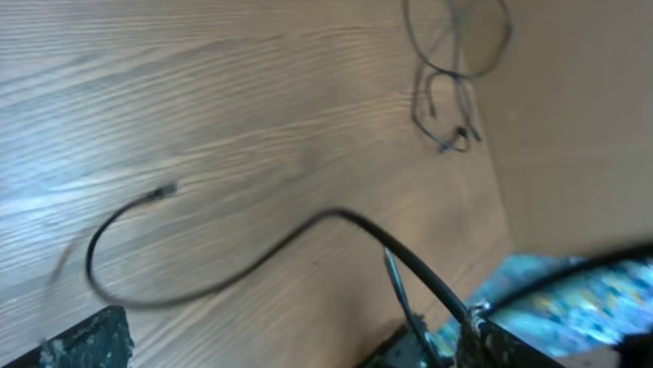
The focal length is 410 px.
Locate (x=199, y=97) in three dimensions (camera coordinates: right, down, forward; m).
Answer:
(-0.152, -0.103, 0.480)

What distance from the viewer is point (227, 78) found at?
0.508 metres

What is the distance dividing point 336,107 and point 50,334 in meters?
0.463

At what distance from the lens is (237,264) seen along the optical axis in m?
0.489

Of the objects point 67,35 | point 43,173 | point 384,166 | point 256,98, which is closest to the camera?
point 43,173

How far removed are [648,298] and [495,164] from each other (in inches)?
15.14

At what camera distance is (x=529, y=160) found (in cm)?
90.0

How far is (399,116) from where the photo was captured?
0.739 m

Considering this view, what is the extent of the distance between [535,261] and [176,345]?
2.718ft

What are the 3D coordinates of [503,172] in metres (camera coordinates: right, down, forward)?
(0.397, -0.027, 0.945)

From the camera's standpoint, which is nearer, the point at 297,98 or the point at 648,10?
the point at 297,98

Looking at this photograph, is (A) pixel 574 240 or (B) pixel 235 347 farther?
(A) pixel 574 240

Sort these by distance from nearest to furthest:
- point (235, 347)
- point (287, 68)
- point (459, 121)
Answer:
1. point (235, 347)
2. point (287, 68)
3. point (459, 121)

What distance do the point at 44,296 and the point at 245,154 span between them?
264 millimetres

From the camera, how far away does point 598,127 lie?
2.622 feet

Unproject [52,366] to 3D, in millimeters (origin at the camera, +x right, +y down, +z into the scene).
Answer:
(-45, 30, 63)

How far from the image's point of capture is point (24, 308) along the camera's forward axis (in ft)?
1.120

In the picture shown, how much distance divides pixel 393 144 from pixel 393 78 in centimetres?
12.1

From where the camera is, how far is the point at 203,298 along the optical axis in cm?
45.5

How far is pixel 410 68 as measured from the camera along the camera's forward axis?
30.71 inches

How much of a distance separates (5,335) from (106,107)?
0.749 feet

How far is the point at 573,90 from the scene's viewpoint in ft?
2.647

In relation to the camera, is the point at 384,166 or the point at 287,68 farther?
the point at 384,166
